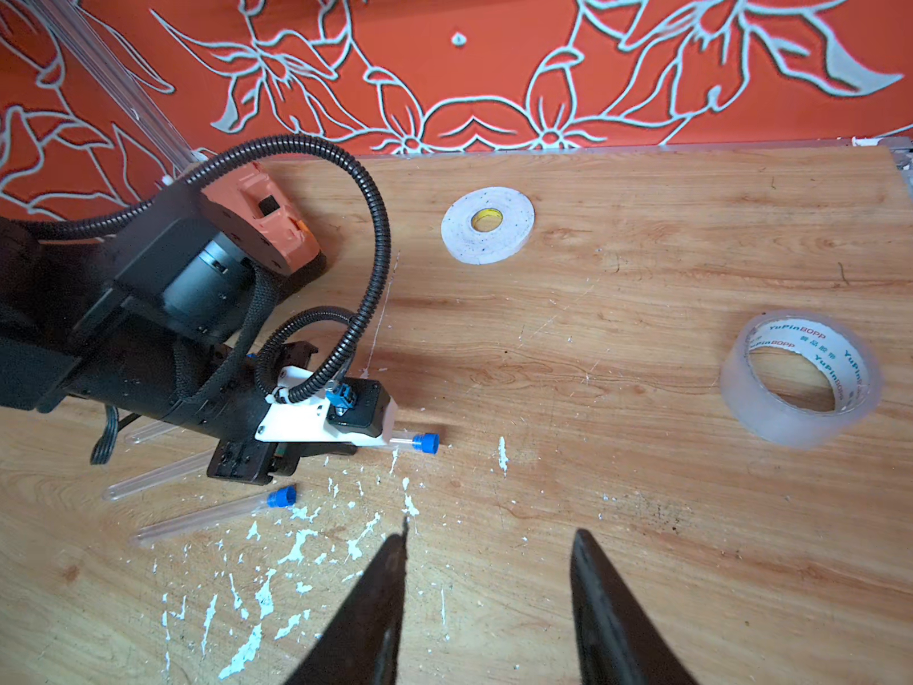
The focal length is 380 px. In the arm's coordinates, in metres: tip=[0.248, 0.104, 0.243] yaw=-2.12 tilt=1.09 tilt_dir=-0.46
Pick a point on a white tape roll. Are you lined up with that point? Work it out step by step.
White tape roll: pixel (807, 334)
Where the gripper would land if it went straight down: (548, 603)
Offset right in the image ~ 0.232 m
Offset up in the image ~ 0.173 m
Image right, in the arm's axes = (cos(yaw), sin(yaw)) = (cos(-2.12), sin(-2.12)) = (-0.522, -0.853)
Image up, in the arm's axes = (-sin(yaw), cos(yaw)) = (0.853, -0.522)
Move = offset right * image right + offset up * image up = 0.232 * (-0.522, -0.853) + 0.173 * (0.853, -0.522) = (0.026, -0.288) m
Goal = tip + move = (0.248, 0.104) + (0.026, -0.288) = (0.274, -0.184) m
Distance to move = sqrt(0.026**2 + (-0.288)**2) = 0.289 m
Lined up (within 0.02 m)? 0.289 >= 0.02, so no
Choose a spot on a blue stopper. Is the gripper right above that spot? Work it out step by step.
Blue stopper: pixel (282, 498)
Where the gripper would land if it went straight down: (548, 603)
Offset right in the image ~ -0.233 m
Offset up in the image ~ 0.076 m
Image right, in the arm's axes = (cos(yaw), sin(yaw)) = (cos(-2.12), sin(-2.12)) = (-0.522, -0.853)
Image up, in the arm's axes = (-sin(yaw), cos(yaw)) = (0.853, -0.522)
Move = offset right * image right + offset up * image up = -0.233 * (-0.522, -0.853) + 0.076 * (0.853, -0.522) = (0.186, 0.159) m
Goal = tip + move = (0.248, 0.104) + (0.186, 0.159) = (0.434, 0.263) m
Distance to move = sqrt(0.186**2 + 0.159**2) = 0.245 m
Lined up (within 0.02 m)? 0.245 >= 0.02, so no
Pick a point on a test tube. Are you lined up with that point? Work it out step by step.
Test tube: pixel (202, 519)
Where the gripper would land if it went straight down: (548, 603)
Offset right in the image ~ -0.313 m
Offset up in the image ~ 0.062 m
Image right, in the arm's axes = (cos(yaw), sin(yaw)) = (cos(-2.12), sin(-2.12)) = (-0.522, -0.853)
Image up, in the arm's axes = (-sin(yaw), cos(yaw)) = (0.853, -0.522)
Move = offset right * image right + offset up * image up = -0.313 * (-0.522, -0.853) + 0.062 * (0.853, -0.522) = (0.216, 0.235) m
Goal = tip + move = (0.248, 0.104) + (0.216, 0.235) = (0.464, 0.339) m
Distance to move = sqrt(0.216**2 + 0.235**2) = 0.319 m
Lined up (within 0.02 m)? 0.319 >= 0.02, so no
